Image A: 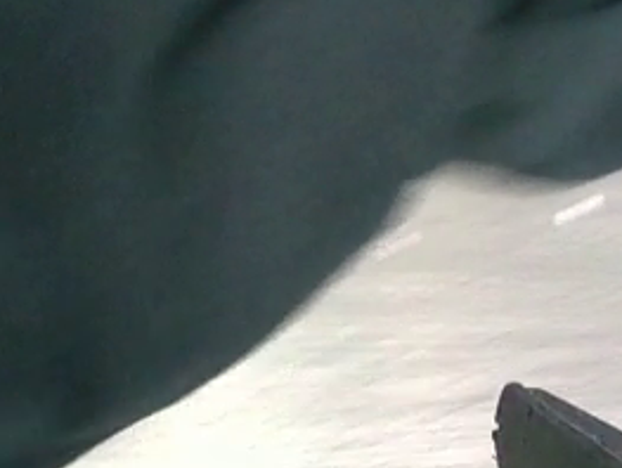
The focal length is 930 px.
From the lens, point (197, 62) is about 9 inches away.
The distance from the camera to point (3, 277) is 8 inches.
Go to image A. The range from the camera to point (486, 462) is 12 inches.
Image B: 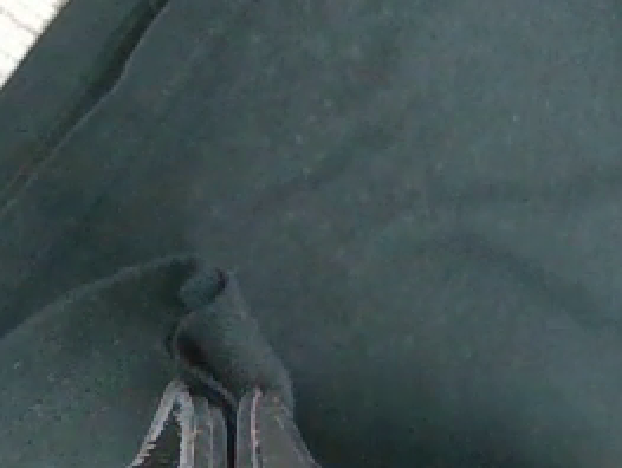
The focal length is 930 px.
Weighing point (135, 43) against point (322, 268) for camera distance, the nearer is point (135, 43).
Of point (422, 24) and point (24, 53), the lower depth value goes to point (24, 53).
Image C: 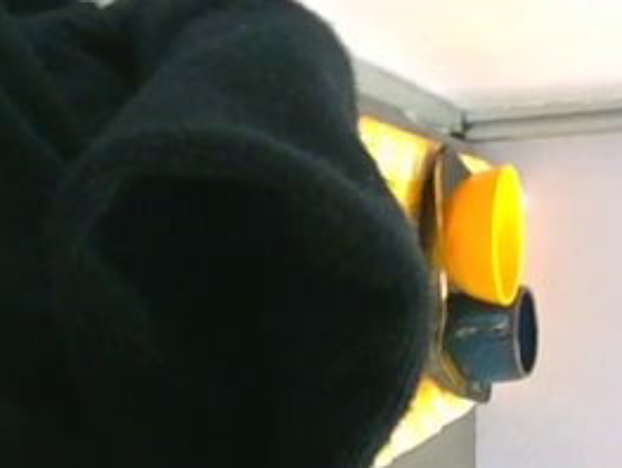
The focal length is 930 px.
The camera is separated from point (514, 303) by 30 inches.
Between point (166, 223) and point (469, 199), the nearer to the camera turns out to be point (166, 223).
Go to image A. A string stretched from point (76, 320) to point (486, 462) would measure 6 inches.
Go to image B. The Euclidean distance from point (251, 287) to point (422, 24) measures 3 inches.
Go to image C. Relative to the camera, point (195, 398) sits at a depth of 4 inches.
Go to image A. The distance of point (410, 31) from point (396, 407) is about 4 inches.
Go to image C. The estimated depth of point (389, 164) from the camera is 26 inches.
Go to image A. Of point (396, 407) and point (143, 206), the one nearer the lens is point (143, 206).
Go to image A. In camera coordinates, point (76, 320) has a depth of 9 inches.
